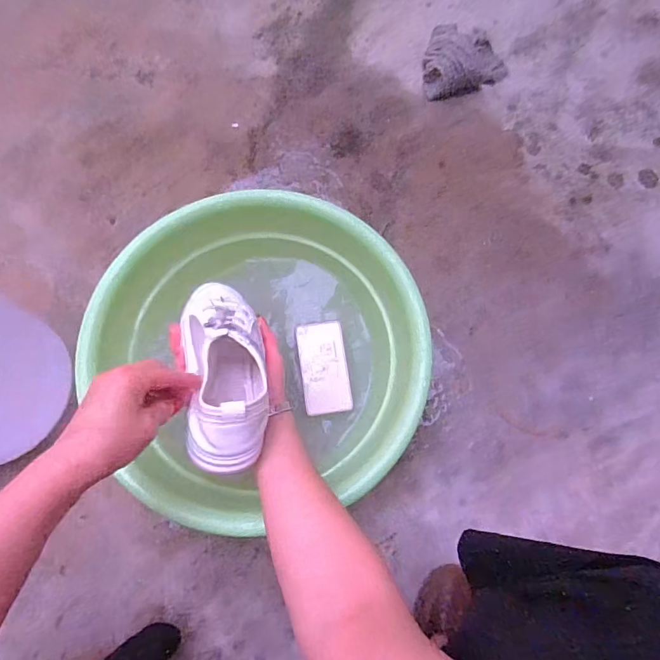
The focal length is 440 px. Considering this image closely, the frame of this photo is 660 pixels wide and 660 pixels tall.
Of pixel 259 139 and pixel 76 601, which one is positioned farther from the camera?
pixel 259 139

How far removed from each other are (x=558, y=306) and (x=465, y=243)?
6.42 inches

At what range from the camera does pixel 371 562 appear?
0.327 metres

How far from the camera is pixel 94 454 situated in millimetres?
290

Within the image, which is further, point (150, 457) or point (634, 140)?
point (634, 140)

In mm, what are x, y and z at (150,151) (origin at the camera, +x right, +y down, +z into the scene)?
(-286, -285, 708)

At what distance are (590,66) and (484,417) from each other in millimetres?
644

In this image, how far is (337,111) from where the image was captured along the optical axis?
0.734m

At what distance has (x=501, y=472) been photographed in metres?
0.581

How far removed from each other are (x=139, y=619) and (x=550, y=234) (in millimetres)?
753

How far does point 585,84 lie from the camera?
0.752 meters

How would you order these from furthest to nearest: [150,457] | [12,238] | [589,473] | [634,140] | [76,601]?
[634,140], [12,238], [589,473], [76,601], [150,457]

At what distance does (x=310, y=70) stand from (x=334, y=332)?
485 millimetres

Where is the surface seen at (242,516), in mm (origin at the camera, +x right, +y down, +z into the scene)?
(-85, 181, 432)

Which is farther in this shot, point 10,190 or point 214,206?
point 10,190

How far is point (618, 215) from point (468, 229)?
0.230 meters

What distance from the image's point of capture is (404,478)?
572mm

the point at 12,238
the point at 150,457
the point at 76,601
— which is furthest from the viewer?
the point at 12,238

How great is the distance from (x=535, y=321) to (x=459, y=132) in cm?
32.7

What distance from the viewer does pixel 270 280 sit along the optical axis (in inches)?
23.44

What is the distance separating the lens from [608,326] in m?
0.641

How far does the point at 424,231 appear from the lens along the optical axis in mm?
676

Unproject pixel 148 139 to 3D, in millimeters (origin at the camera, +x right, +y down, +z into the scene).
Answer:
(-292, -307, 714)
